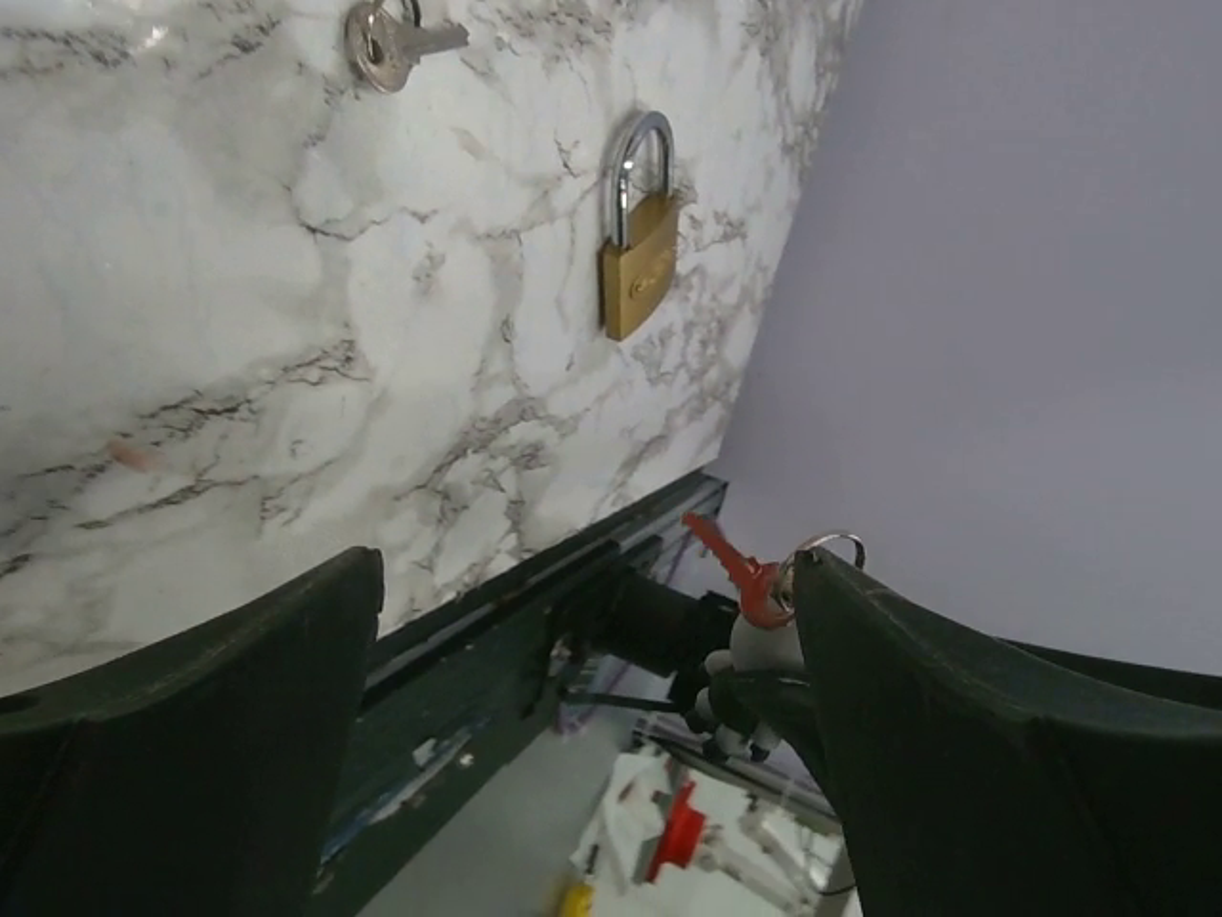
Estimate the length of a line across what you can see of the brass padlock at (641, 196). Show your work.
Actual span: about 10.1 cm
Edges: (635, 328), (646, 113)
Span in pixels = sqrt((646 - 635)^2 + (328 - 113)^2) = 215 px
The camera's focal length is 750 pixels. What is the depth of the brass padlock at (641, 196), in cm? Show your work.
Depth = focal length * actual span / span in pixels = 750 * 10.1 / 215 = 35.2 cm
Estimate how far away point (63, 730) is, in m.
0.064
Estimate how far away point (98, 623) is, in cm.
17.2
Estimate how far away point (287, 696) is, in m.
0.107
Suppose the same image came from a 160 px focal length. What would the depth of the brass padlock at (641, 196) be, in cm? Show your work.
Depth = focal length * actual span / span in pixels = 160 * 10.1 / 215 = 7.5 cm
